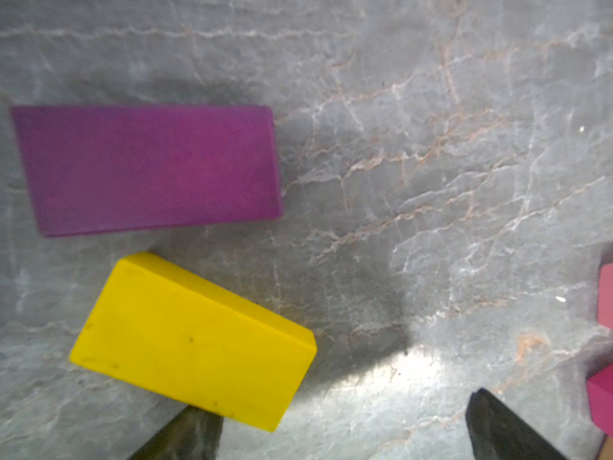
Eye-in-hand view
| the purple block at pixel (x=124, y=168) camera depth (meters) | 0.069 |
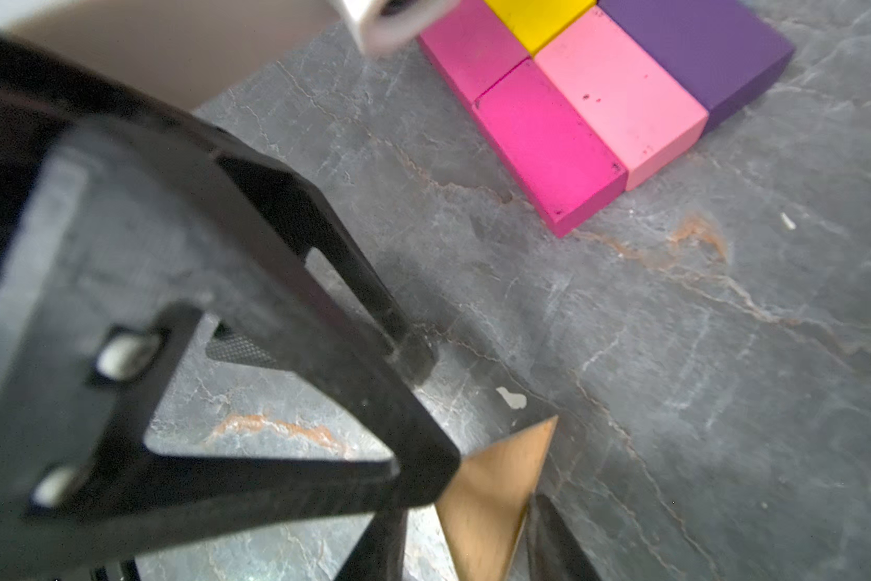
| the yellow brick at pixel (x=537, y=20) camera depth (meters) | 0.139 |
